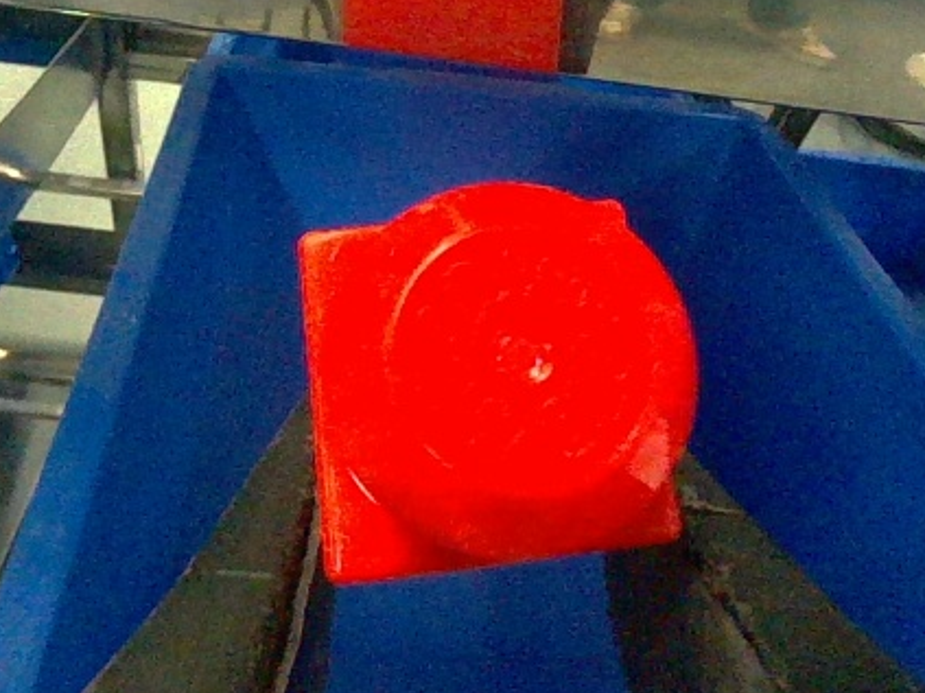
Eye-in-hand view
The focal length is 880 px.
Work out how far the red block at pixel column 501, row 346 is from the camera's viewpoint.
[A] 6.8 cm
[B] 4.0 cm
[A] 6.8 cm
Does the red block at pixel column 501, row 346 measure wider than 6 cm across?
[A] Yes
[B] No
[B] No
